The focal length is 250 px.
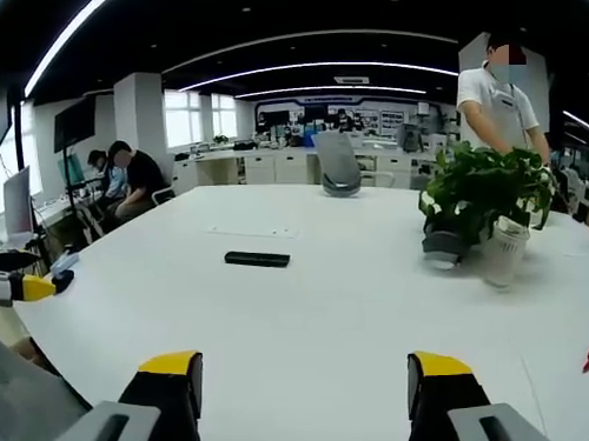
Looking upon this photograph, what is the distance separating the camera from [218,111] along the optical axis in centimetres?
539.4

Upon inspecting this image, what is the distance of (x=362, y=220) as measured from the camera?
2.423 ft

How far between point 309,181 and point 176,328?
8.450 feet

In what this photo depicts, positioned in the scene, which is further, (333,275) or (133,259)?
(133,259)

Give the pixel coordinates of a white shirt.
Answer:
[502,102]

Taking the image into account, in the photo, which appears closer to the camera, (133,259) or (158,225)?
(133,259)

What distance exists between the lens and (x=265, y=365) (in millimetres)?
281

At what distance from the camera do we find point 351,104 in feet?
16.411

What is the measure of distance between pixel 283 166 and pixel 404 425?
110.30 inches

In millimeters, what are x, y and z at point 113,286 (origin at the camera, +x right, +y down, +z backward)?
(-428, 142, -455)

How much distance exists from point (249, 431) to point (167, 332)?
0.715 ft

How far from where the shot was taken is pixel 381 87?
4.697m

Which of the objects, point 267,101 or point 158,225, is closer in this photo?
point 158,225

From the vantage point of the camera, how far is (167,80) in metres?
4.090

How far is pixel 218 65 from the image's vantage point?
403.3 centimetres

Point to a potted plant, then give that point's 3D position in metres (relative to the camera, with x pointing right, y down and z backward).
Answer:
[481,202], at (0.411, -0.050, -0.437)

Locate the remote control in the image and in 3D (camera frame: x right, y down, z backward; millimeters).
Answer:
(257,260), at (-82, 88, -539)

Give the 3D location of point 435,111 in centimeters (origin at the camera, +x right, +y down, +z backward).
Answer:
(290.3, -239.2, -426.4)

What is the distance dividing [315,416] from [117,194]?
2.819 meters

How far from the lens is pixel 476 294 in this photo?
1.193ft
